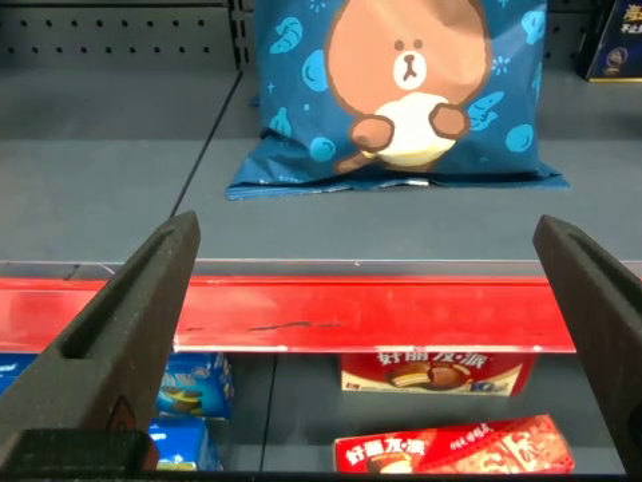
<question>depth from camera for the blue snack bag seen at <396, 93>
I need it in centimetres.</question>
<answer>26 centimetres</answer>
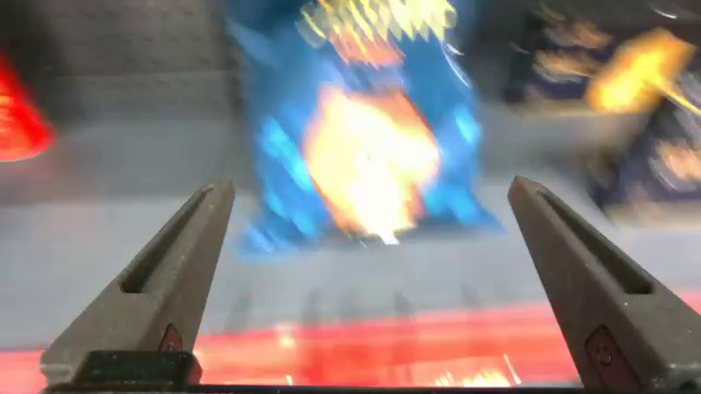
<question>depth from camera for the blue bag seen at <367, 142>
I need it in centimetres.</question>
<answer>26 centimetres</answer>
